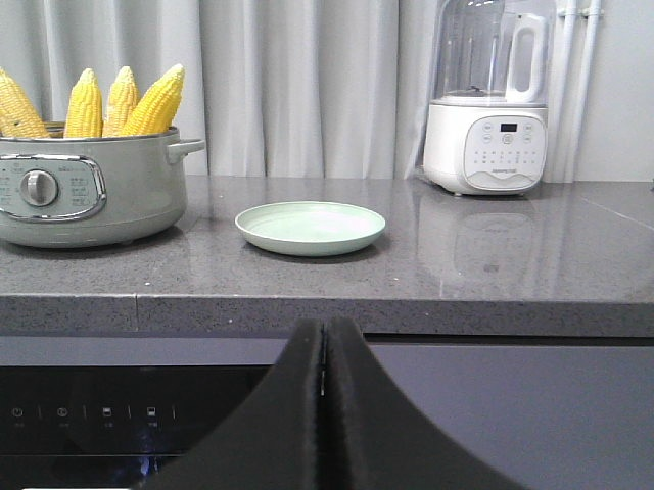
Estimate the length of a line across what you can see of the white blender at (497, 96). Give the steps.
Physical size ≈ 21.8 cm
Endpoints: (433, 92), (546, 100)
Size in pixels = √((546 − 433)² + (100 − 92)²) = 113 px
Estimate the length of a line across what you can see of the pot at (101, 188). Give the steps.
Physical size ≈ 12.3 cm
Endpoints: (99, 138), (105, 244)
Size in pixels = √((105 − 99)² + (244 − 138)²) = 106 px
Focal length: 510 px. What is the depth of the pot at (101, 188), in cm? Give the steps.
Distance = focal length × physical size ÷ size in pixels = 510 × 12.3 ÷ 106 = 59.2 cm
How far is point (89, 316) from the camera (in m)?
0.501
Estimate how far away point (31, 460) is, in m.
0.562
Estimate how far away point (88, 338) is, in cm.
51.3
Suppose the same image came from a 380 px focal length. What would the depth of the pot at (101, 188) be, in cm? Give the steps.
Distance = focal length × physical size ÷ size in pixels = 380 × 12.3 ÷ 106 = 44.1 cm
